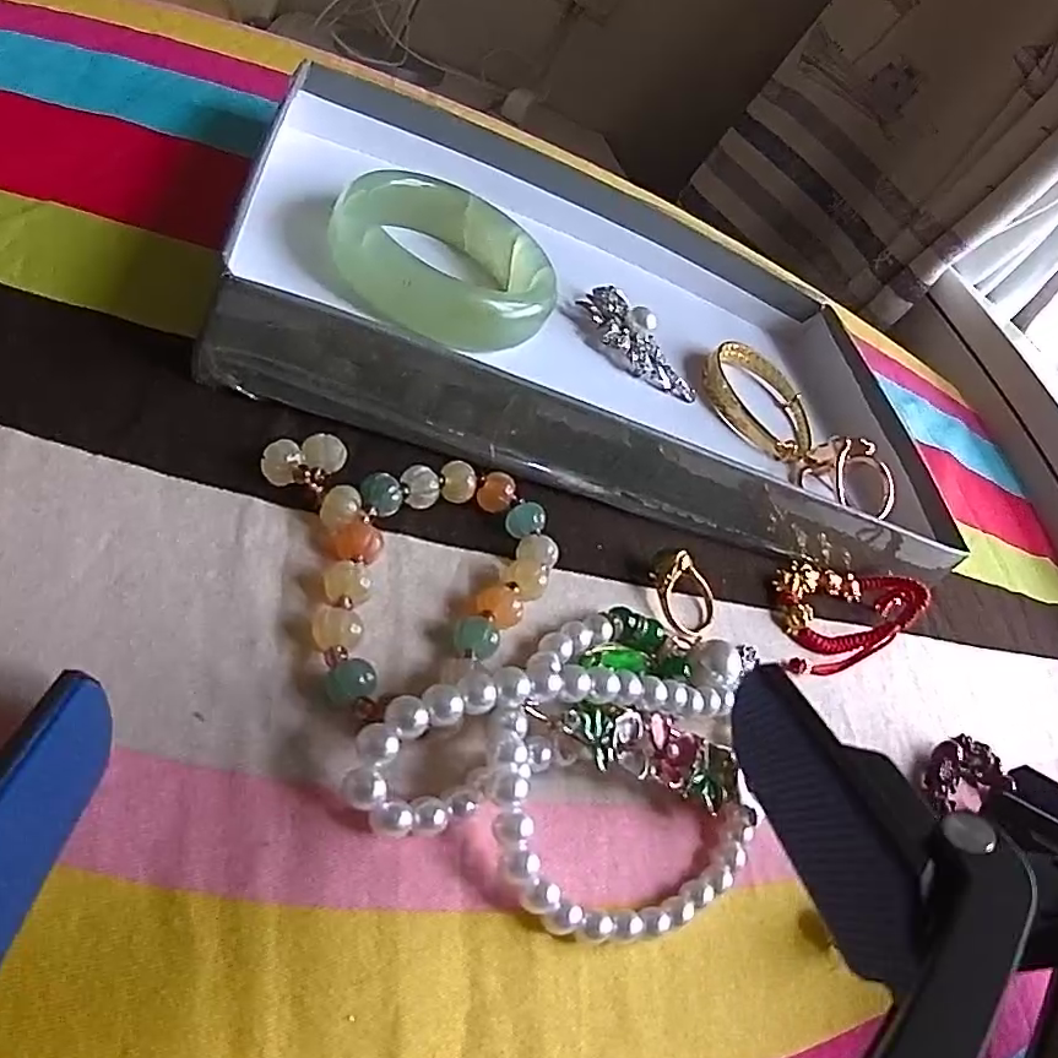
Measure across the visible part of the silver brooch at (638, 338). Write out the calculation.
Physical size ≈ 5.6 cm
Edge pixels: (591, 291), (693, 393)
Size in the image = √((693 - 591)² + (393 - 291)²) = 144 px
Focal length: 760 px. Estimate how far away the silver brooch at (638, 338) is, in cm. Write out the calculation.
Depth = focal length × physical size / size in the image = 760 × 5.6 / 144 = 29.6 cm
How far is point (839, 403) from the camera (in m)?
0.33
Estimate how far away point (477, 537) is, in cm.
18.4
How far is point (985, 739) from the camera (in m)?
0.23
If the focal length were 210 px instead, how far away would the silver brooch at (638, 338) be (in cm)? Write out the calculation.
Depth = focal length × physical size / size in the image = 210 × 5.6 / 144 = 8.2 cm
